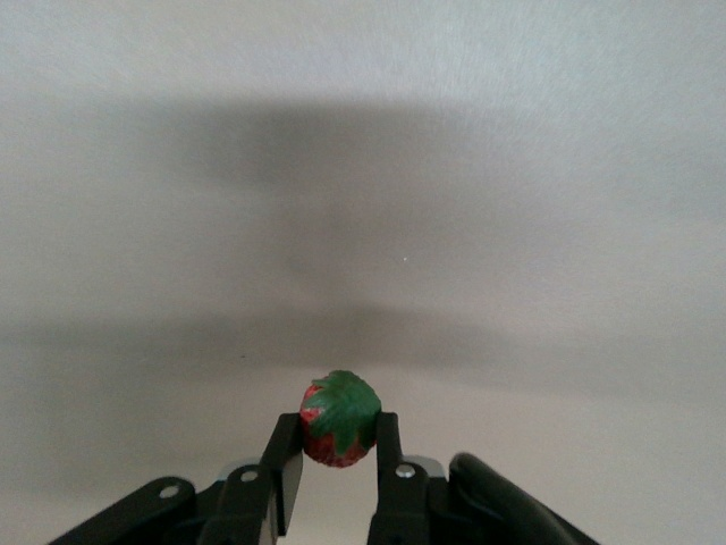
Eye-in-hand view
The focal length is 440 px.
1. Of the two, the point at <60, 464> and the point at <222, 328>, which is closest to the camera? Use a full sentence.
Of the point at <222, 328> and the point at <60, 464>, the one nearer the lens is the point at <222, 328>.
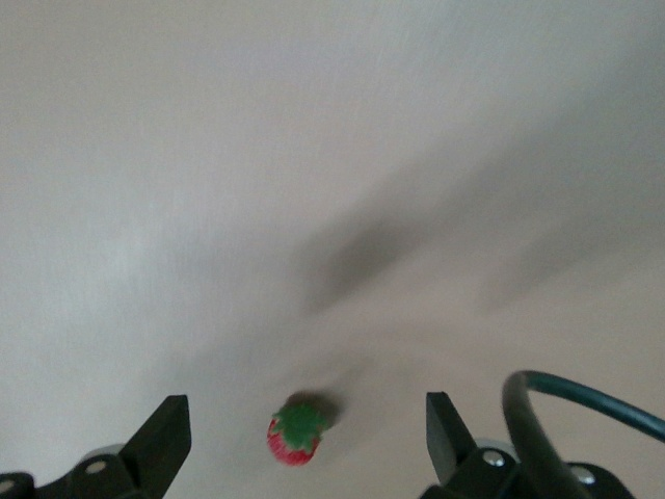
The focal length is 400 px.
2. Of the two, the point at <350, 472> and the point at <336, 278>, which is closest to the camera? Use a full sentence.
Of the point at <336, 278> and the point at <350, 472>, the one nearer the lens is the point at <336, 278>.
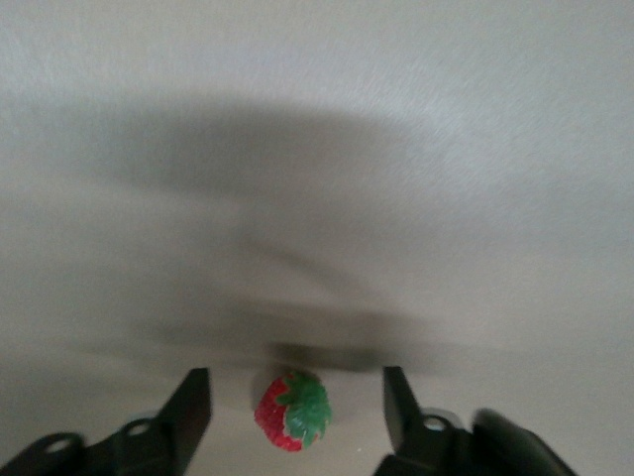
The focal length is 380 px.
3. Of the two, the point at <530, 453> and the point at <203, 111>, which is closest to the camera? Use a full sentence.
Of the point at <203, 111> and the point at <530, 453>, the one nearer the lens is the point at <530, 453>.
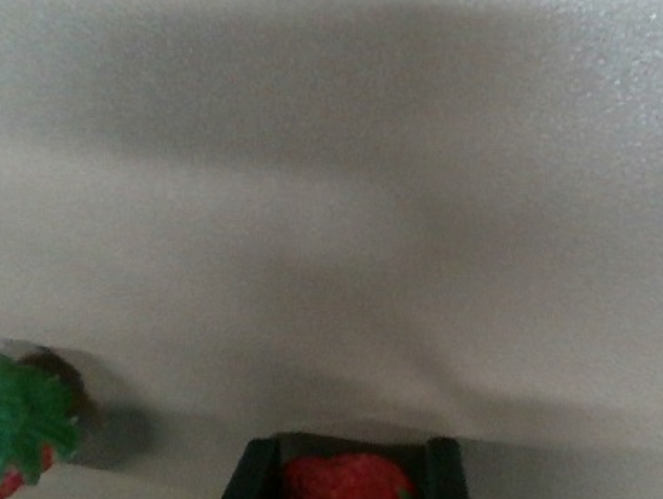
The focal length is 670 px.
4. Of the two, the point at <289, 416> and the point at <542, 51>, which is closest to the camera? Use a full sentence.
Of the point at <542, 51> and the point at <289, 416>, the one nearer the lens is the point at <542, 51>.
